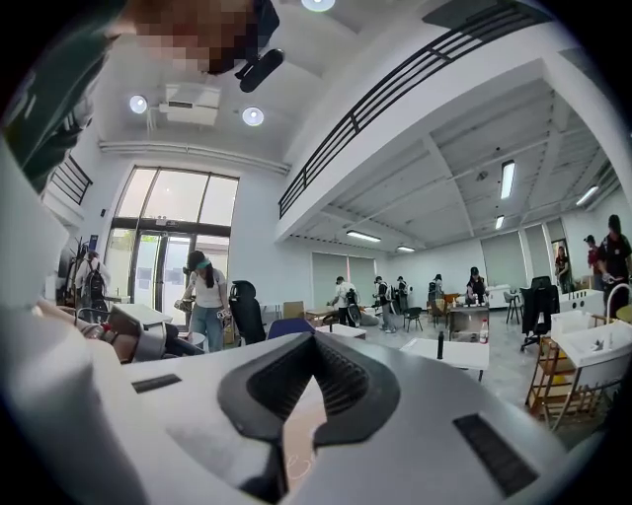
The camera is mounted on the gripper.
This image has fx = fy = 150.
which is nearer, the hall at <202, 295> or the spot at <444, 314>
The hall at <202, 295>
